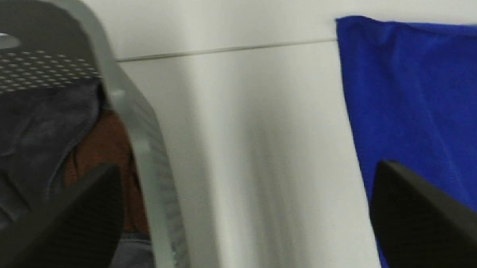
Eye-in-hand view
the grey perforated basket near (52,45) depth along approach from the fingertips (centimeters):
16.2
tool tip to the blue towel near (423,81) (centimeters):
34.7
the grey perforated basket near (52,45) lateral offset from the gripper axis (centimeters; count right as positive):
-13.1
